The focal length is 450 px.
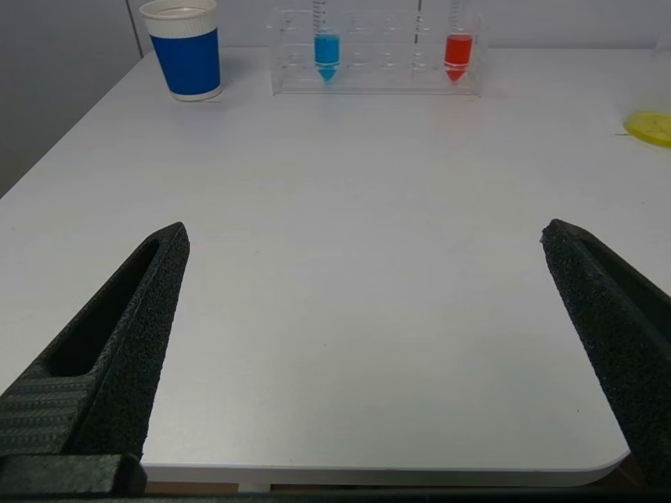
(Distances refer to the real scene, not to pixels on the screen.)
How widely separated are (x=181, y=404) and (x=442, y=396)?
5.28 inches

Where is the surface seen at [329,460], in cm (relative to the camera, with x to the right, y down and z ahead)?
(-0.3, 9.7, 21.0)

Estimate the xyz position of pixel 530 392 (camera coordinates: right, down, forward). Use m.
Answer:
(0.101, 0.073, 0.233)

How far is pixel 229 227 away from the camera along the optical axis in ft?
1.104

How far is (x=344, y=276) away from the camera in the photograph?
0.976 ft

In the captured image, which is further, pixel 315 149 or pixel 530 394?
pixel 315 149

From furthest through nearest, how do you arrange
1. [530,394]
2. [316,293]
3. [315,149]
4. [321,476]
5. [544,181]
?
[315,149] > [544,181] > [316,293] > [530,394] > [321,476]

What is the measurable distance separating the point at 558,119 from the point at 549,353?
0.310m

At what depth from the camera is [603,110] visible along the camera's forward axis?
48.0 centimetres

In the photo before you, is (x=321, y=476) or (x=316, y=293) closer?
(x=321, y=476)

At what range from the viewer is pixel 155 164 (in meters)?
0.405

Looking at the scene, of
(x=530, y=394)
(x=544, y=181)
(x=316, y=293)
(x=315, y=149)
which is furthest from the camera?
(x=315, y=149)

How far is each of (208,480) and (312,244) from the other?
16.4 centimetres

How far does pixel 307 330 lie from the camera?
265 millimetres

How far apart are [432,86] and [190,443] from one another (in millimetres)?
458

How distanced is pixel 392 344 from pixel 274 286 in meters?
0.085

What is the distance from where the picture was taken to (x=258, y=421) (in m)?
0.223

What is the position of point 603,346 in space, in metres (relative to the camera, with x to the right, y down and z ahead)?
(0.056, 0.020, 0.094)

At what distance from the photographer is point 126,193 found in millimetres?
371

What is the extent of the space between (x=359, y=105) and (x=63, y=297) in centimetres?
34.6

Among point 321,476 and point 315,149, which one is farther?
point 315,149

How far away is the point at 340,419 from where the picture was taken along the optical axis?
0.735 ft

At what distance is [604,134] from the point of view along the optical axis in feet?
1.442
